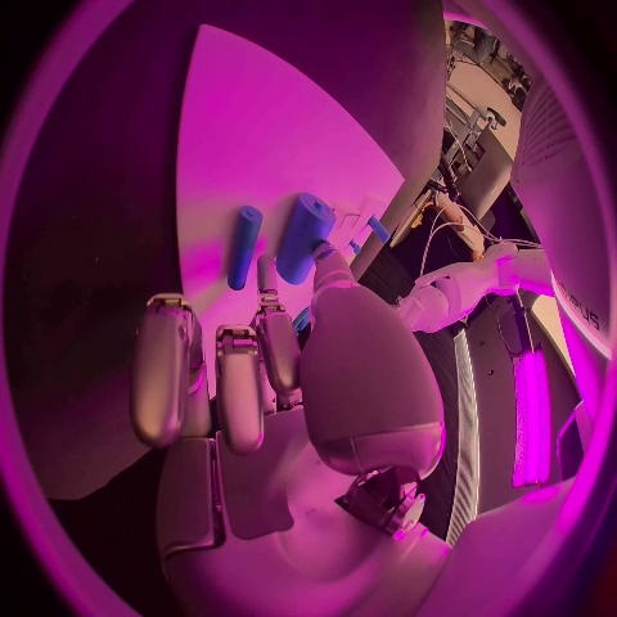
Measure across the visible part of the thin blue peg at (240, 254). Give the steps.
Actual size ≈ 4.8 cm
Opposite edges: (232, 288), (252, 207)
Apparent size = √((252 − 232)² + (288 − 207)²) = 83 px
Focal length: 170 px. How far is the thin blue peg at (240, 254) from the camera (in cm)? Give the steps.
Distance from the camera = focal length × actual size ÷ apparent size = 170 × 4.8 ÷ 83 = 9.8 cm
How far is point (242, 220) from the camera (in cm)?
8.9
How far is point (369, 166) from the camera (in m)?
0.162
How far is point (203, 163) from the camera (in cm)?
6.1
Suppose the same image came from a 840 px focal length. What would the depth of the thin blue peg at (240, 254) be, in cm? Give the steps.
Distance from the camera = focal length × actual size ÷ apparent size = 840 × 4.8 ÷ 83 = 48.6 cm
